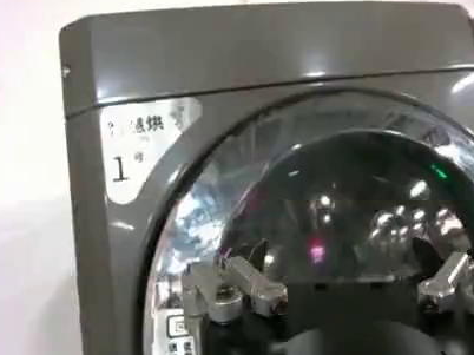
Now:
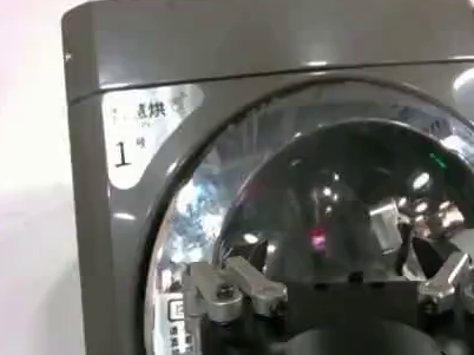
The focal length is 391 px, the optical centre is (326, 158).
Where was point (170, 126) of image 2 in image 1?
[168, 140]
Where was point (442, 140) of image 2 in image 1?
[439, 149]
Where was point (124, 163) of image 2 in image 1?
[122, 177]
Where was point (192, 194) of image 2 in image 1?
[191, 206]
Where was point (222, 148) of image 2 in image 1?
[221, 159]
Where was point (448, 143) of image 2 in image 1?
[445, 151]
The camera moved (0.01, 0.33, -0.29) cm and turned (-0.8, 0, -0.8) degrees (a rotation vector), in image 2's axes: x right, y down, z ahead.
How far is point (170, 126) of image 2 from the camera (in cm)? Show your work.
In image 1: (168, 140)
Lens distortion: small
Corrected for the turn = (168, 140) rotated by (0.8, 0, 0.8) degrees = (168, 132)
Shift in y = 132 - 126 = 6 px, too small to triangulate
Depth ≈ 18.5 cm
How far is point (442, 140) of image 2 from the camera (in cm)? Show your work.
In image 1: (439, 149)
Lens distortion: small
Corrected for the turn = (439, 149) rotated by (0.8, 0, 0.8) degrees = (439, 145)
Shift in y = 145 - 140 = 5 px, too small to triangulate
Depth ≈ 21.9 cm
